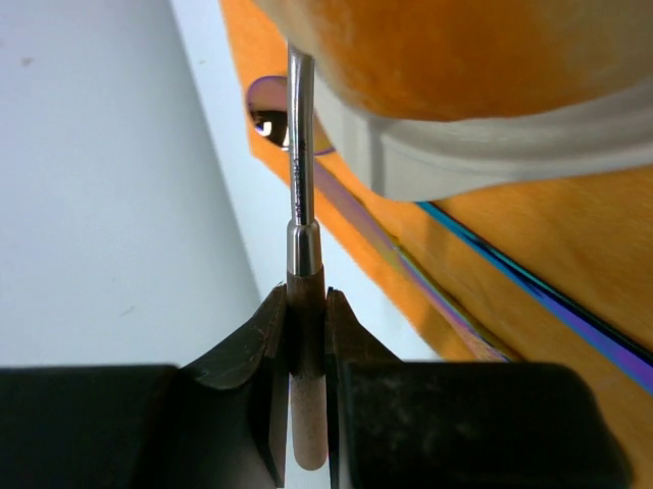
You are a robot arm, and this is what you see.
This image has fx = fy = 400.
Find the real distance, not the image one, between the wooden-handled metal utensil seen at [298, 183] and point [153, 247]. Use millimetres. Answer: 517
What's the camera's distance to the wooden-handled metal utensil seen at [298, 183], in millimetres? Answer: 108
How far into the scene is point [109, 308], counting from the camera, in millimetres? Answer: 589
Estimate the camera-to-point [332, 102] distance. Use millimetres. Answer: 120
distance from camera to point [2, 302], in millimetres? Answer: 505
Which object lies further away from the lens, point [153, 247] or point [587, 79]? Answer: point [153, 247]
